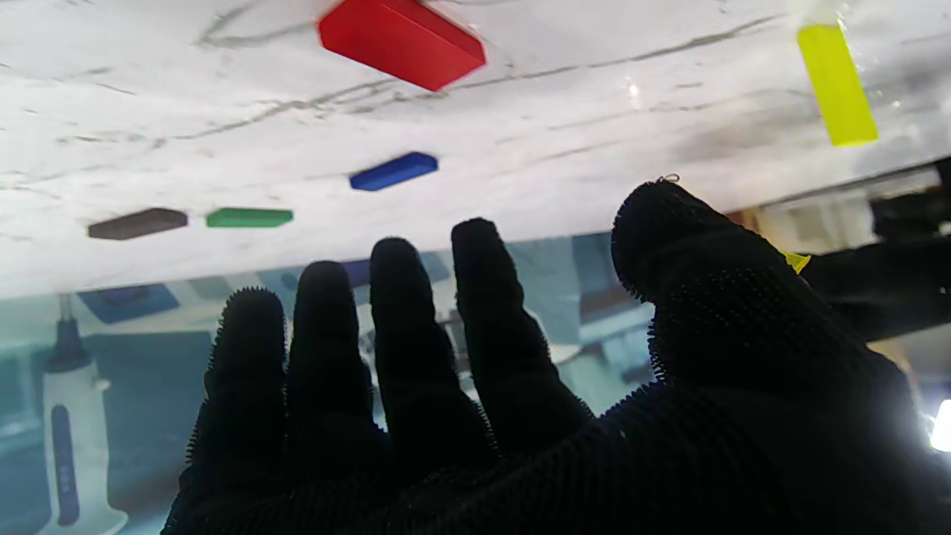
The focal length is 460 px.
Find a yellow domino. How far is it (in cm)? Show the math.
Location: (833, 73)
Edge pixels: (815, 92), (858, 77)
Size in pixels = √((858 - 815)² + (92 - 77)²) = 46 px
Real size ≈ 1.6 cm
Distance = focal length × real size / size in pixels = 460 × 1.6 / 46 = 16.0 cm
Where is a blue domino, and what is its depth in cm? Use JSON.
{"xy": [416, 164], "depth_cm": 21.6}
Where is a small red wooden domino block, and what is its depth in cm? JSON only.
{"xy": [382, 29], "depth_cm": 10.5}
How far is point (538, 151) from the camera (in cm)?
25.1
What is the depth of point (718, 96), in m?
0.22
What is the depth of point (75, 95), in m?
0.12
